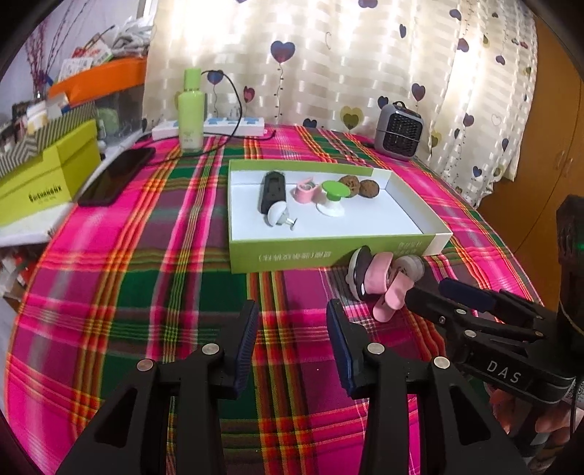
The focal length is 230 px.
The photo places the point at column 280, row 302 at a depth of 16.6cm.
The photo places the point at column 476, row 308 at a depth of 13.8cm.
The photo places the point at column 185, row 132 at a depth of 31.1cm.
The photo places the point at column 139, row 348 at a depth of 11.8cm.
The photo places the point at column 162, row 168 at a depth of 28.7cm.
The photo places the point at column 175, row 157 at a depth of 32.0cm.
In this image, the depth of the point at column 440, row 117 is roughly 55.2cm.
